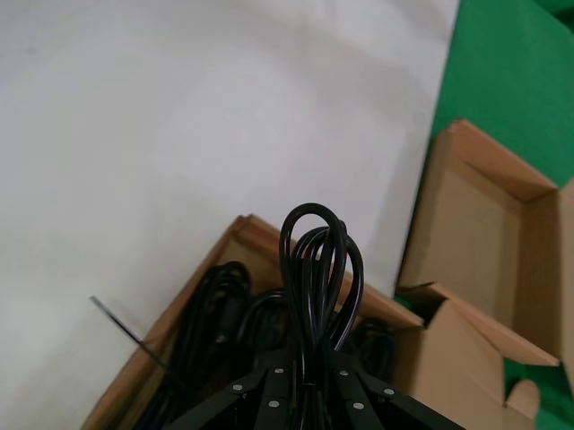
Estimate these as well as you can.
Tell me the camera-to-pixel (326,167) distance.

Estimated at 39.0 cm.

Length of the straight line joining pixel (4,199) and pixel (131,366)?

Roughly 16.3 cm.

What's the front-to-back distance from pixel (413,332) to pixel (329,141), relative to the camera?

I'd say 9.7 cm.

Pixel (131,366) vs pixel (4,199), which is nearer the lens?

pixel (131,366)

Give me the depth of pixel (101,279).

I'd estimate 26.5 cm.

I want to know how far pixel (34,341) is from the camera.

Roughly 23.7 cm.

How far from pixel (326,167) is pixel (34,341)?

Roughly 30.0 cm.

